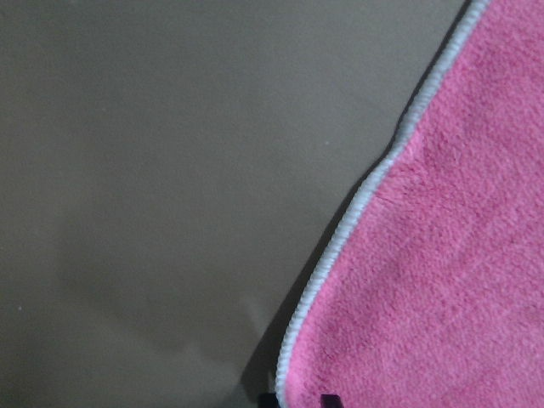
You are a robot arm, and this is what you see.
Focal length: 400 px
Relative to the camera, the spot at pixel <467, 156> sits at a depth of 6 in.
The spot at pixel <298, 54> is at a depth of 6 in.
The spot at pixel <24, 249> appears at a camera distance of 6 in.
